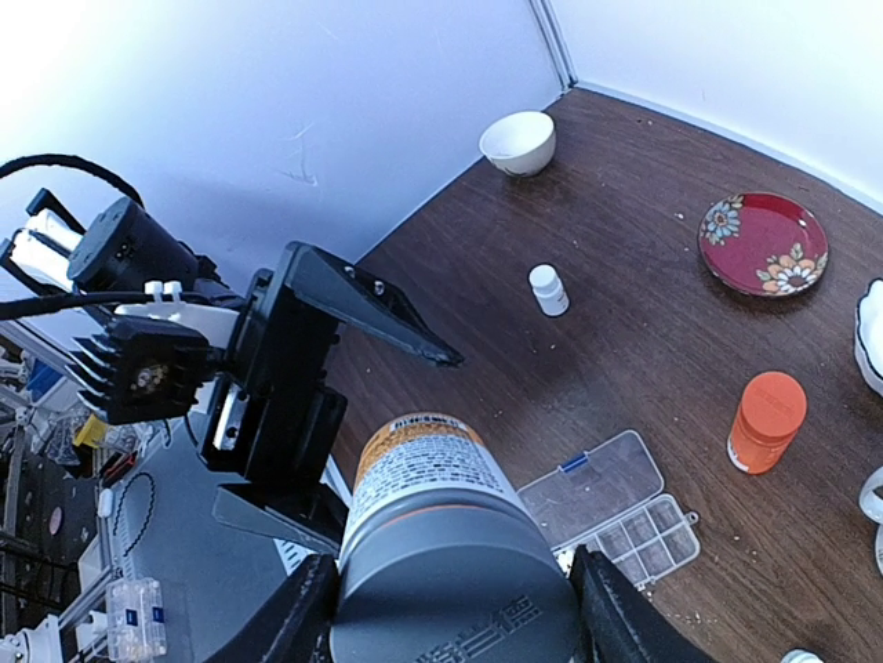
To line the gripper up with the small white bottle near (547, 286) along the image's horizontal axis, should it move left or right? Right
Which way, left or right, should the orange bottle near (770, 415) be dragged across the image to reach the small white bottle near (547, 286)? Left
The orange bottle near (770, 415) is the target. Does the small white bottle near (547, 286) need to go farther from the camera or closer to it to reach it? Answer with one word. Closer
